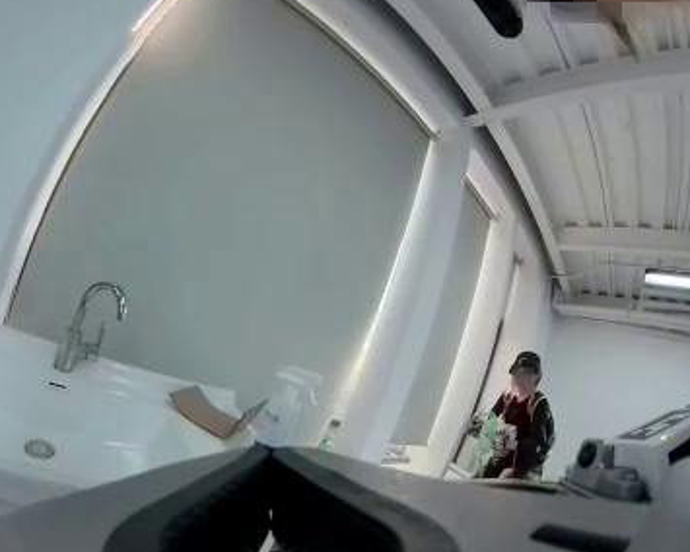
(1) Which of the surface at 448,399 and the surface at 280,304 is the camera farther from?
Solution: The surface at 448,399.
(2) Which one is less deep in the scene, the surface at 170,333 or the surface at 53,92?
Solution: The surface at 53,92.
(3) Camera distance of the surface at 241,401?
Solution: 109.4 cm.
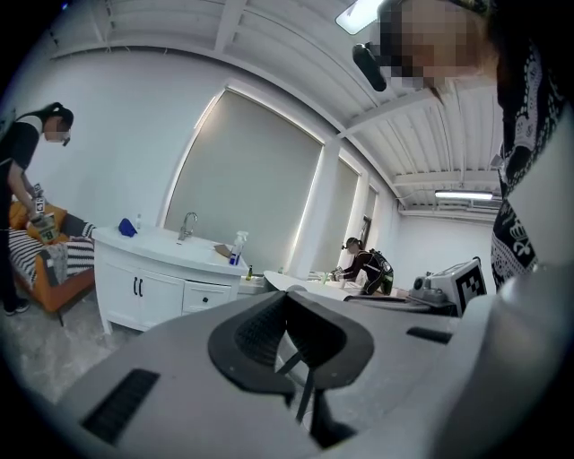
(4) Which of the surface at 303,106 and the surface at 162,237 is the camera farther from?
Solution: The surface at 303,106.
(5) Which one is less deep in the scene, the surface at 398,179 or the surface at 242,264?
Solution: The surface at 242,264.
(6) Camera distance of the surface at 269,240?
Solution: 167.9 cm.
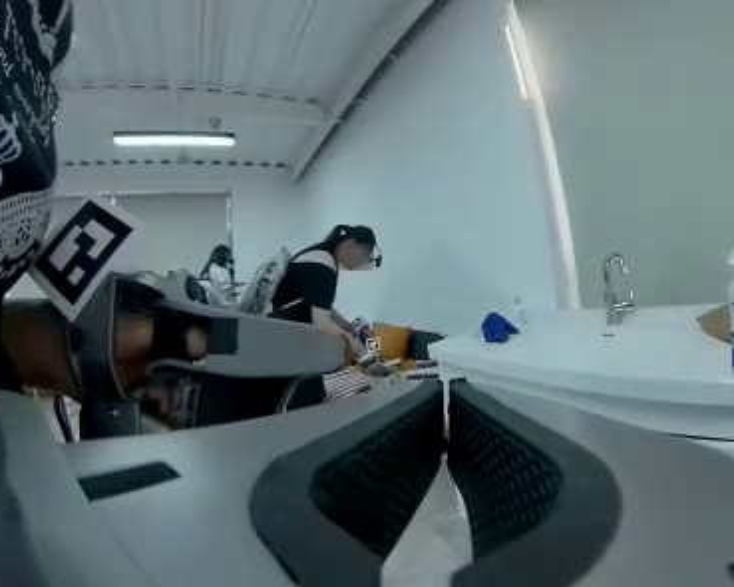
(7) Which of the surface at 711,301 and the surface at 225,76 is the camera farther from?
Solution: The surface at 225,76.
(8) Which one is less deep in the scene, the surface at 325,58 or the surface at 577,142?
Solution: The surface at 577,142.
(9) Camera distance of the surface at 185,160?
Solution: 374.4 cm.
